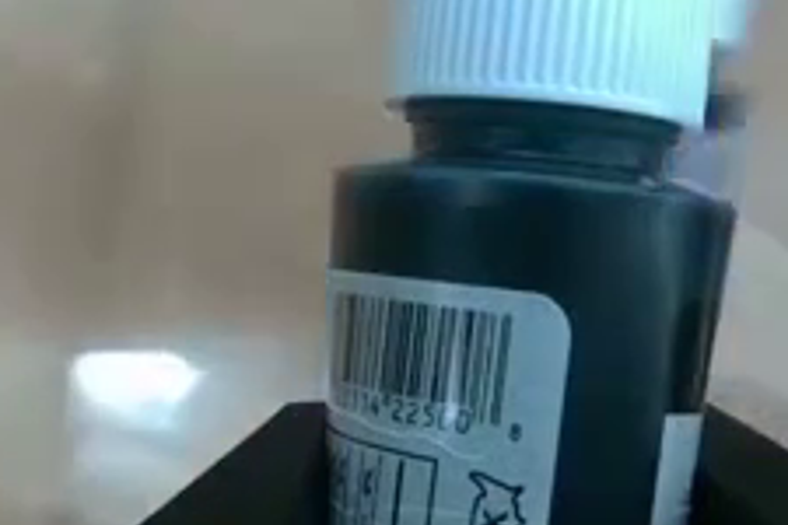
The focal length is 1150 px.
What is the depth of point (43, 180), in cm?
20.9
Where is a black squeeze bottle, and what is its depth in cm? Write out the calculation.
Pixel: (530, 260)
Edge pixels: (330, 279), (714, 295)
Span in the image = √((714 - 330)² + (295 - 279)²) = 384 px
Physical span ≈ 3.0 cm
Depth = focal length · physical span / span in the image = 1150 · 3.0 / 384 = 9.0 cm
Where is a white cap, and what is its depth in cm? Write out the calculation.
Pixel: (555, 12)
Edge pixels: (396, 6), (714, 30)
Span in the image = √((714 - 396)² + (30 - 6)²) = 319 px
Physical span ≈ 2.5 cm
Depth = focal length · physical span / span in the image = 1150 · 2.5 / 319 = 9.0 cm
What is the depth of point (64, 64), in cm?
20.7
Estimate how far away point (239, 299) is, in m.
0.216
